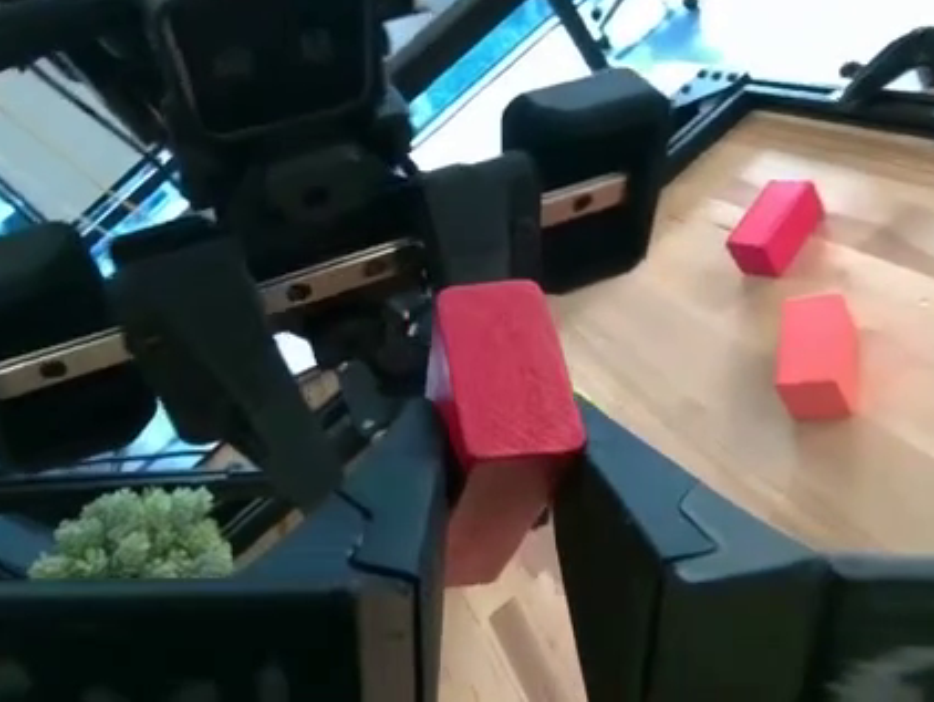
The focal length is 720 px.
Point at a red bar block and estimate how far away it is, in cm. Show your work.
Position in the image: (820, 377)
Edges: (777, 357), (857, 357)
Span in the image = 857 - 777 = 80 px
True span ≈ 3.9 cm
Distance = focal length · true span / span in the image = 720 · 3.9 / 80 = 35.1 cm
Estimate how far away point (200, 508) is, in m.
0.529
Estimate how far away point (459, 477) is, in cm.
9.2
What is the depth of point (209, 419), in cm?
15.4
